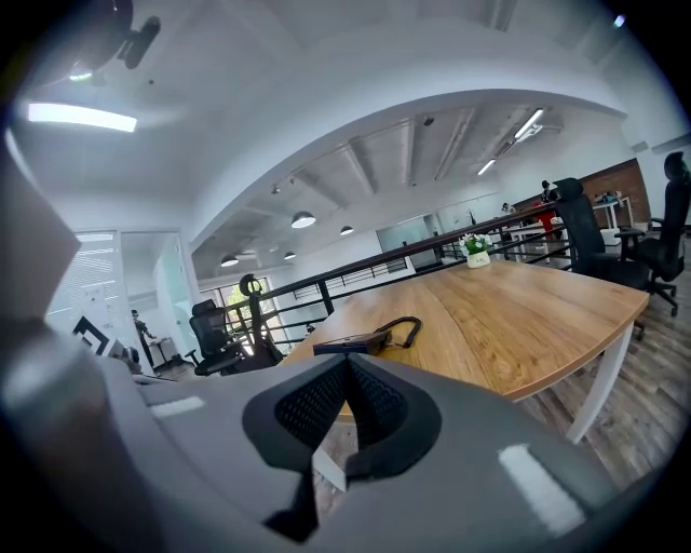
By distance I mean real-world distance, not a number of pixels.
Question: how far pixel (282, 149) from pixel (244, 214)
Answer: 338.0 centimeters.

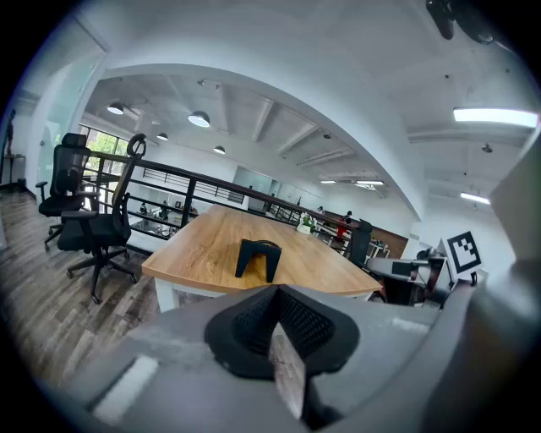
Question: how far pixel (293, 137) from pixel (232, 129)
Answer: 268.7 centimeters.

